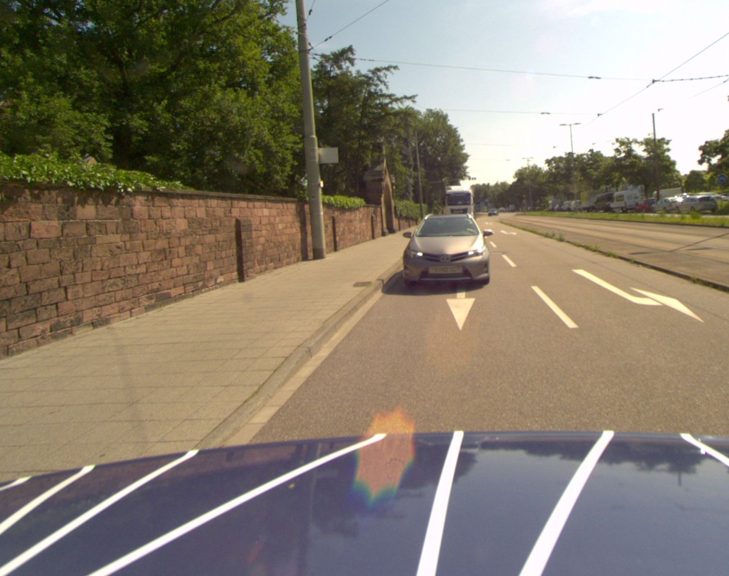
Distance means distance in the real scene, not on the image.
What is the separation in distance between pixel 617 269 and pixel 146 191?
10.2 meters

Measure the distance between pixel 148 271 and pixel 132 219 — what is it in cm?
87

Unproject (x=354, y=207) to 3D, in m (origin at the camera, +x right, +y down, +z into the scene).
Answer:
(-0.31, -3.62, 20.07)

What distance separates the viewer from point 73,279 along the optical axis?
6761 mm

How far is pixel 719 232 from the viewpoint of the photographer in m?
15.4

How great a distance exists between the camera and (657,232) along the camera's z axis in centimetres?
1804

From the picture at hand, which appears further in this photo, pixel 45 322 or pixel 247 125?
pixel 247 125

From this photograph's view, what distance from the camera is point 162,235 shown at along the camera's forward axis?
836 centimetres

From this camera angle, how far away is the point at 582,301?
7.25m

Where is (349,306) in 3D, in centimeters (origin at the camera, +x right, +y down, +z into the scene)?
(-16, 28, 784)

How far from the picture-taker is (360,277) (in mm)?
11030

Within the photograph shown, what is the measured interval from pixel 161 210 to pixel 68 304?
2251 mm

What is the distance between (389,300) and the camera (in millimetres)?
8627

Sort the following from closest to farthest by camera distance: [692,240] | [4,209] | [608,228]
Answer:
[4,209]
[692,240]
[608,228]

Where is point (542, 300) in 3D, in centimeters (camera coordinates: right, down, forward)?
(319, 25, 757)

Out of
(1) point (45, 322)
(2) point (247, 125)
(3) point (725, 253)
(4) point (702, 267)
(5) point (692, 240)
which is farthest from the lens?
(2) point (247, 125)

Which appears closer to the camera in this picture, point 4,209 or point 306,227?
point 4,209

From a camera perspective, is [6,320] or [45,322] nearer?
[6,320]

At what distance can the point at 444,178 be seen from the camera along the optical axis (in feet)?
227

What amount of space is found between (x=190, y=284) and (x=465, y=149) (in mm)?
59893

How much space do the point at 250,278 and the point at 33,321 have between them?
5.21 meters

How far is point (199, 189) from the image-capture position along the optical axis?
19.3 metres

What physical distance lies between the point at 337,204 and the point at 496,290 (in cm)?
1009
